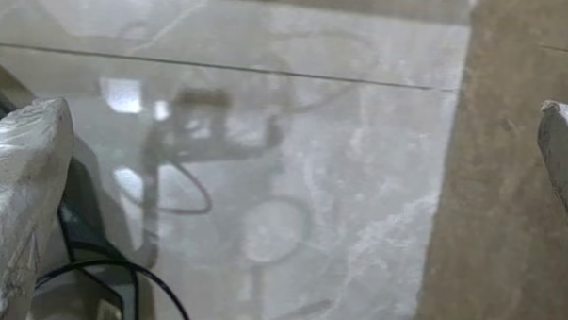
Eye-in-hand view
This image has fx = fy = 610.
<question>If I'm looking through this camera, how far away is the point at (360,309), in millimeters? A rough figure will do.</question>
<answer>808 millimetres</answer>
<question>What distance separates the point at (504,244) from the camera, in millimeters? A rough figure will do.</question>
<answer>648 millimetres</answer>
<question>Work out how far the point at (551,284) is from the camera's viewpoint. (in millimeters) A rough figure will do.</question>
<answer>568 millimetres</answer>
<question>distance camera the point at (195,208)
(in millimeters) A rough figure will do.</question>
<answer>731 millimetres</answer>
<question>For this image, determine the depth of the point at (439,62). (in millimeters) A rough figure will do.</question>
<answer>738 millimetres</answer>
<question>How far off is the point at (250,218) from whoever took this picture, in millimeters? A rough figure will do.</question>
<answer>747 millimetres</answer>
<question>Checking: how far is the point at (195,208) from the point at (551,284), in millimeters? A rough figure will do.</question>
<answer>391 millimetres</answer>
